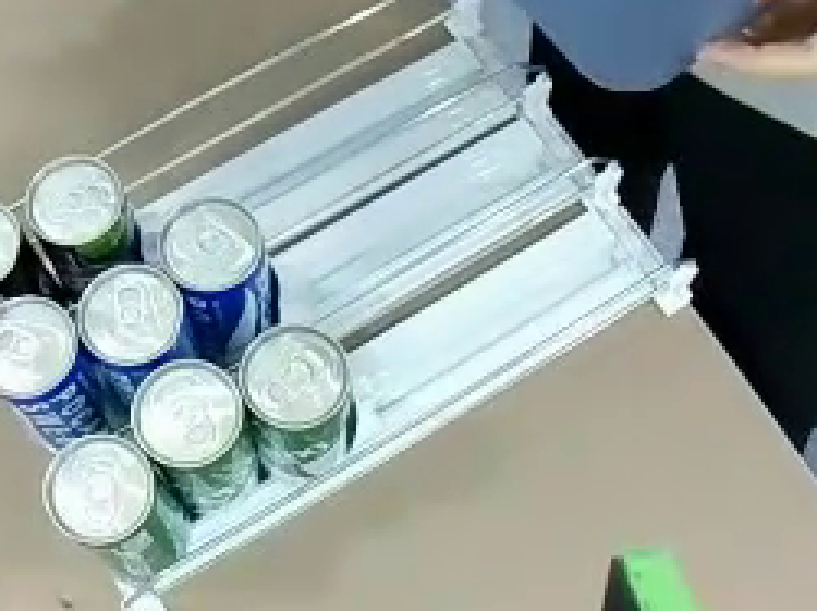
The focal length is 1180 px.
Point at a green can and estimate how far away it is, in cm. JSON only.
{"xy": [187, 423], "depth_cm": 53.8}
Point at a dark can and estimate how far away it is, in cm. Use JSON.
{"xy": [217, 259], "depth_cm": 57.0}
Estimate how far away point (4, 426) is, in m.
0.691
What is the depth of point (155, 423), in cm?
53.8
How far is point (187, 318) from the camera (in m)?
0.592
